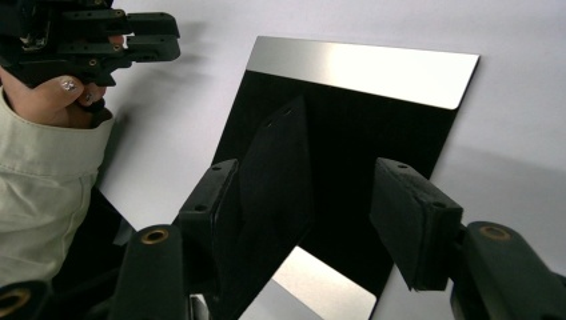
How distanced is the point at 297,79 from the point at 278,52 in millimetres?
32

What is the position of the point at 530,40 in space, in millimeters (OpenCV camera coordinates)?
(113, -54, 131)

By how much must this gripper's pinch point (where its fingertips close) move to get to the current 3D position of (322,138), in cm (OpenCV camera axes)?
(1.6, -2.0, 7.1)

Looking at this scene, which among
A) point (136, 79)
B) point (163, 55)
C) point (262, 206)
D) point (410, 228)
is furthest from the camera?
point (136, 79)

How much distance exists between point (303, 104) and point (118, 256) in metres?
0.422

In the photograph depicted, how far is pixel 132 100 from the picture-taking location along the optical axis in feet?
1.117

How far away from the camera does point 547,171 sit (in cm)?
12.1

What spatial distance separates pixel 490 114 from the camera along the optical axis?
0.135 metres

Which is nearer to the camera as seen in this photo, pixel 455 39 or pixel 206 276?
pixel 206 276

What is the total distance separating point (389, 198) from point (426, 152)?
0.238 ft

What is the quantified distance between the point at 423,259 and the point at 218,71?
0.763 ft

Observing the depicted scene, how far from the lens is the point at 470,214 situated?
133mm

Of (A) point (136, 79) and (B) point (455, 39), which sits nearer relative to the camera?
(B) point (455, 39)

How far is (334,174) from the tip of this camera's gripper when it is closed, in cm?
6.7

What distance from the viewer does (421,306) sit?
138 mm

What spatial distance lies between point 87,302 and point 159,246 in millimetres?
18

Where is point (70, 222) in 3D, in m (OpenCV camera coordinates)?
(-0.249, 0.073, 0.337)

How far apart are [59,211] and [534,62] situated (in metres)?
0.410

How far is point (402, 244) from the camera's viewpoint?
8.0 cm

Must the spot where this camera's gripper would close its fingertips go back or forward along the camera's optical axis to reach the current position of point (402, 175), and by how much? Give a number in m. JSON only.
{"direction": "back", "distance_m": 0.025}

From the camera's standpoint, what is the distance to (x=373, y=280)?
153mm

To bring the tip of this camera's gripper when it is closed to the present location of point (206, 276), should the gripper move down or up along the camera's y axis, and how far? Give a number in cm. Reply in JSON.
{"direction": "down", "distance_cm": 2.3}

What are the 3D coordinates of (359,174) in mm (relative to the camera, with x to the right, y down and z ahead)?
(44, 8, 167)

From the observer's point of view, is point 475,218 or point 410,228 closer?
point 410,228

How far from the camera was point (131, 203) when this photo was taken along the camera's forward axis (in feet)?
1.001

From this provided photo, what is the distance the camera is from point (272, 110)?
212 millimetres

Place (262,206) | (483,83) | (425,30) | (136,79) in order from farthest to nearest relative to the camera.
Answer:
(136,79), (425,30), (483,83), (262,206)
